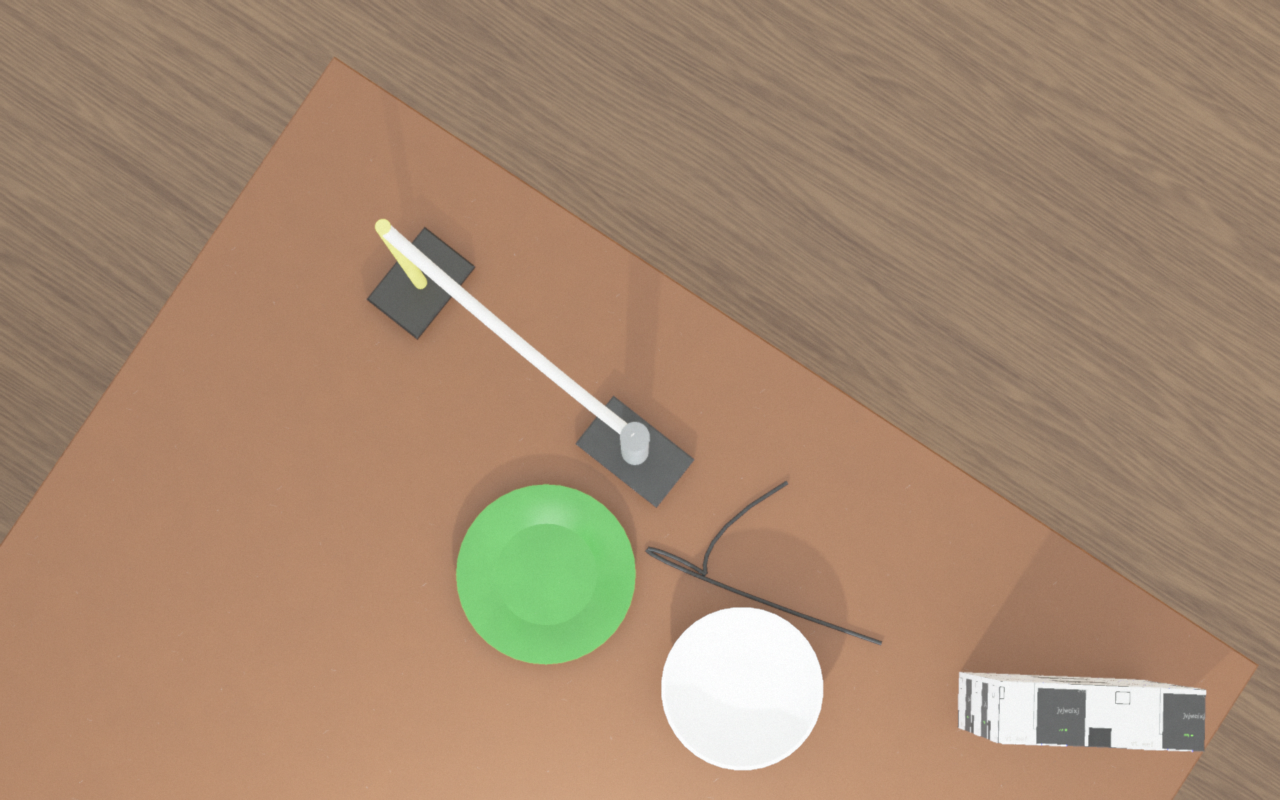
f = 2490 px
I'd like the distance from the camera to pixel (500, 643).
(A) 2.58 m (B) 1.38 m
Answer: (A) 2.58 m
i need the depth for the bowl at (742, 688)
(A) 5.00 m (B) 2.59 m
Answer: (B) 2.59 m
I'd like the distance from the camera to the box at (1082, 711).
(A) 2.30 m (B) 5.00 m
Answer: (A) 2.30 m
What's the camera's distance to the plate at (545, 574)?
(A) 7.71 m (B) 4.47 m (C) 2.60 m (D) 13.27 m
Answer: (C) 2.60 m
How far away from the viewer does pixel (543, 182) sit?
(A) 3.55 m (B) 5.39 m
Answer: (A) 3.55 m
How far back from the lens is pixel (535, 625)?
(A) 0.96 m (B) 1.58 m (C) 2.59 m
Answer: (C) 2.59 m
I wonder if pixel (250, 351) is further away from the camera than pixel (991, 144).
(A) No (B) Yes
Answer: (A) No
